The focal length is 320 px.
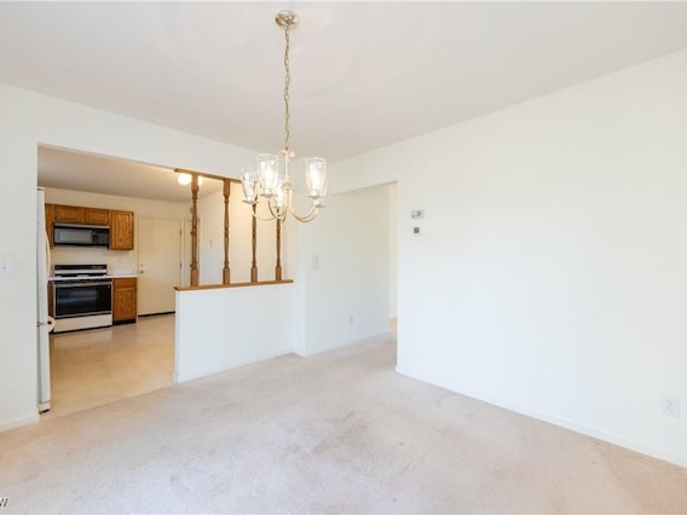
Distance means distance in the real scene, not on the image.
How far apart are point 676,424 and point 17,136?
487 centimetres

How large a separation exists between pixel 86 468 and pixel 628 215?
3.76 m

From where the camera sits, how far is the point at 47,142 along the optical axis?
238cm

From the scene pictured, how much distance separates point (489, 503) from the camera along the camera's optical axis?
67.2 inches

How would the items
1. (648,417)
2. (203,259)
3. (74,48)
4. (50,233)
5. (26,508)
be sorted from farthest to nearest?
(203,259), (50,233), (648,417), (74,48), (26,508)

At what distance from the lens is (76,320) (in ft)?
16.3

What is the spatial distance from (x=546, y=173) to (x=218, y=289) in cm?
323

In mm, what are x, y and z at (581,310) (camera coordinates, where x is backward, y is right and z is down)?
(-2432, 1712, 382)

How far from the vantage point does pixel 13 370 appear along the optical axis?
2247mm

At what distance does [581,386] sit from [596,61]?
86.8 inches

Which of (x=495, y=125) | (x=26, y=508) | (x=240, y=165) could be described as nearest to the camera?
(x=26, y=508)

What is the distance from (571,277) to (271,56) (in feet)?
8.47

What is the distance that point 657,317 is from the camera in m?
2.16

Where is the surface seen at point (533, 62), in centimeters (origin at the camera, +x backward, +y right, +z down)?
(-212, 121, -125)

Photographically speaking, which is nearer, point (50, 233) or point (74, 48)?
point (74, 48)

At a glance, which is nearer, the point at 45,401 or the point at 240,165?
the point at 45,401

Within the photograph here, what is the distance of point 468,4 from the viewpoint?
5.29 feet

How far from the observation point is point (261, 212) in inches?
194

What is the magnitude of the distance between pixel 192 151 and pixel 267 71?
1.57 m

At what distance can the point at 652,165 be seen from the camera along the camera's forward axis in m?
2.16

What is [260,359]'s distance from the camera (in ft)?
12.6

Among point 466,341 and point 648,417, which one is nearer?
point 648,417

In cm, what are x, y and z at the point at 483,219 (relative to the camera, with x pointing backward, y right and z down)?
(-292, 122, -34)
